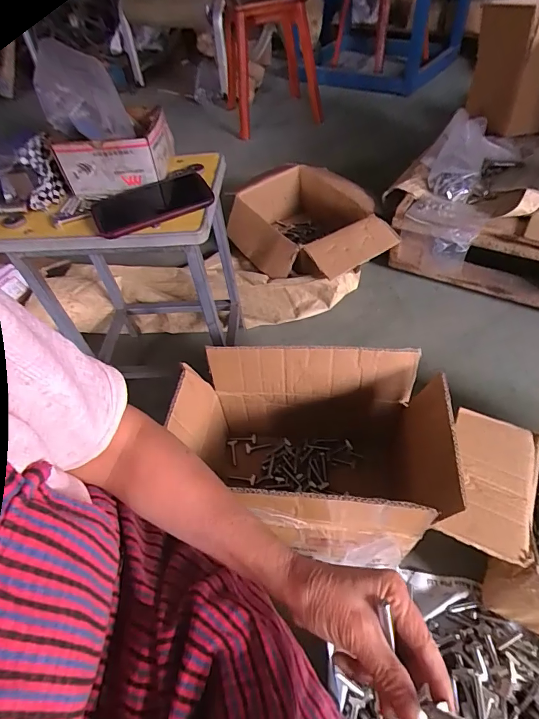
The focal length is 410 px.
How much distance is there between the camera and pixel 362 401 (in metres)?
0.728

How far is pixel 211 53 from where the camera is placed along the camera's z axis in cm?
232.9

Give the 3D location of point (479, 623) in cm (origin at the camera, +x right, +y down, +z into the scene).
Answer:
(31.6, 39.6, 61.3)

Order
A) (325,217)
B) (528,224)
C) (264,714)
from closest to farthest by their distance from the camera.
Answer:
(264,714) → (528,224) → (325,217)

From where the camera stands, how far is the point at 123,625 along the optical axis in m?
0.347

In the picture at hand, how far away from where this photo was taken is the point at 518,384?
35.81 inches

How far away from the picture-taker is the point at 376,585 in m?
0.293

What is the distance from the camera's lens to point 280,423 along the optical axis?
32.17 inches

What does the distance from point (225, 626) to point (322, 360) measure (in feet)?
1.330

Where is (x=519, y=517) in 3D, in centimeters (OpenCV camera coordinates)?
(33.7, 21.3, 55.1)

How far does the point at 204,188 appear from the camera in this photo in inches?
24.46

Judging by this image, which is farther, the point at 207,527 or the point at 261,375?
the point at 261,375

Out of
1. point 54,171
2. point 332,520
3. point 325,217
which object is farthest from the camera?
point 325,217

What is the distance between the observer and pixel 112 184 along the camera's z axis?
62.6cm

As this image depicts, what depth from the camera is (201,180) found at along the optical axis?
2.045 feet

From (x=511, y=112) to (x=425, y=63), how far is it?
147.9cm

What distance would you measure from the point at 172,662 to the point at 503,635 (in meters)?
0.536

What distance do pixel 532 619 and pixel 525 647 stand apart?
0.073 meters

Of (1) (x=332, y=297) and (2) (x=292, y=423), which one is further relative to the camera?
(1) (x=332, y=297)

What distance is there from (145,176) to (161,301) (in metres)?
0.468

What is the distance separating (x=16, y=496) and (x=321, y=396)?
0.545 metres

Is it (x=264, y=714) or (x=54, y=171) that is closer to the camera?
(x=264, y=714)

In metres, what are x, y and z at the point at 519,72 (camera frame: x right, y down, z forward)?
(0.657, -0.753, 1.081)
